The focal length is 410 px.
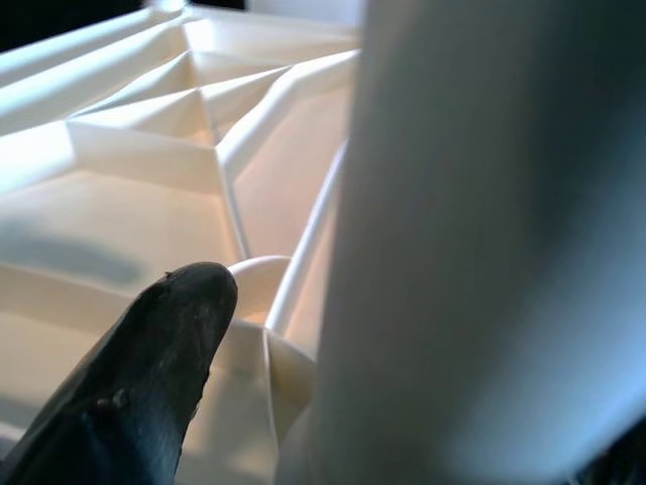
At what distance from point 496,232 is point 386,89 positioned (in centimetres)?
3.6

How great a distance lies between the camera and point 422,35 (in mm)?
74

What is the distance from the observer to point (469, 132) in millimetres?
65

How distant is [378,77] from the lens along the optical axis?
8.1 cm

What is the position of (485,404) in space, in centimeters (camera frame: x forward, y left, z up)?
(6.2, -2.5, -2.6)

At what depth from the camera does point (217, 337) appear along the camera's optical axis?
85 mm

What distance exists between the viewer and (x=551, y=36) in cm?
5.7

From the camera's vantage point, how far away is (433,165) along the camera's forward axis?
0.229ft

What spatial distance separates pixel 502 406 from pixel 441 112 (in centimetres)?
4.8

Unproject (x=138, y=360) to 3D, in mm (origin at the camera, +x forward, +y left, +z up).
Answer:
(63, 29, -19)

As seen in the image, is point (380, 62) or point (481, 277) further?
point (380, 62)

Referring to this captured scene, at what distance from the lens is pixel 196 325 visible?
76 mm

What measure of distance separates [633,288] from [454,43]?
46mm

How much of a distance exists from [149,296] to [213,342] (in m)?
0.02

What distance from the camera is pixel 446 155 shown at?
0.07 meters

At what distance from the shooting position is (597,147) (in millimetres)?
54

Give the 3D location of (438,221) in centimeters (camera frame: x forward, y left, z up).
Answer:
(6.8, -1.9, 0.3)

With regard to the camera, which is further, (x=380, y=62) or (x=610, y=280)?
(x=380, y=62)

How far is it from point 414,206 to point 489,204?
0.041ft
